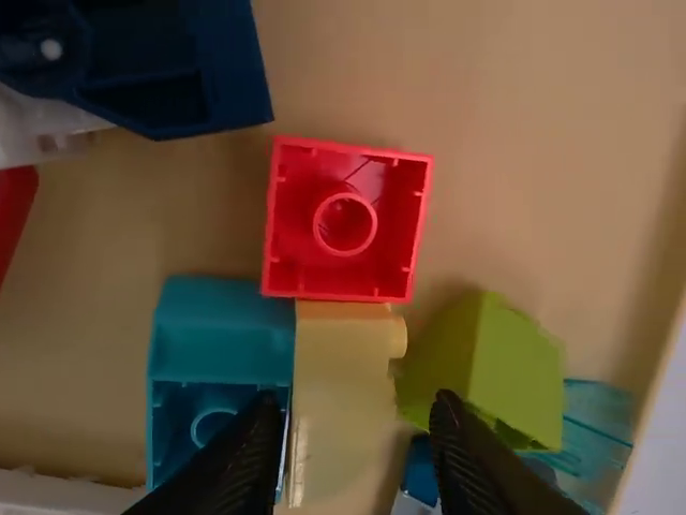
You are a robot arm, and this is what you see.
What depth does the camera see the yellow block at (343, 400) at? 9.1 centimetres.
Find the distance between pixel (356, 402) and the camera. 9.2 centimetres.
Looking at this photo, what's the depth of pixel (485, 180)? 10.9 centimetres.
What's the camera depth reading for pixel (318, 307)? 9.0 centimetres.
distance camera pixel (459, 178) 10.8 centimetres.
Is it more than 4.7 centimetres from the camera to pixel (506, 317)? Yes.
Find the depth of pixel (259, 338). 8.8 centimetres.
